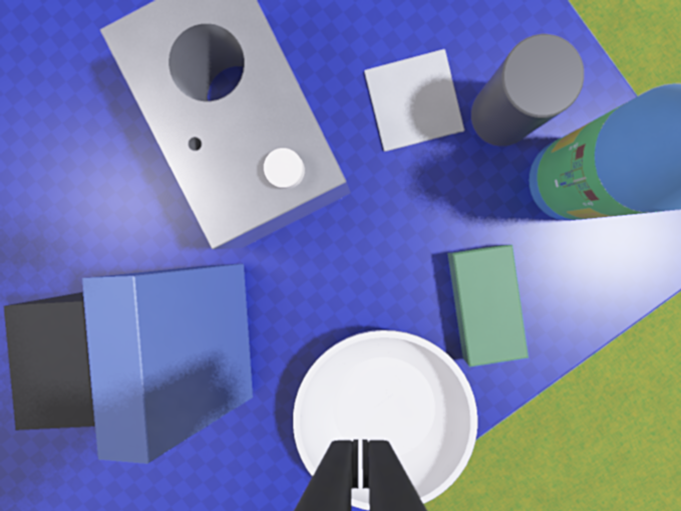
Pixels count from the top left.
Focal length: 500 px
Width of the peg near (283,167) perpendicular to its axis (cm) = 1.9
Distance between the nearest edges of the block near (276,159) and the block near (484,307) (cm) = 7.2
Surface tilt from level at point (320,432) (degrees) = 41
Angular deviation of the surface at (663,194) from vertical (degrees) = 23
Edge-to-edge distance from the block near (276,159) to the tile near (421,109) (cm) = 3.1
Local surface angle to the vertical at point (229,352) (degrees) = 16
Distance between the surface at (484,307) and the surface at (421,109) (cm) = 12.8
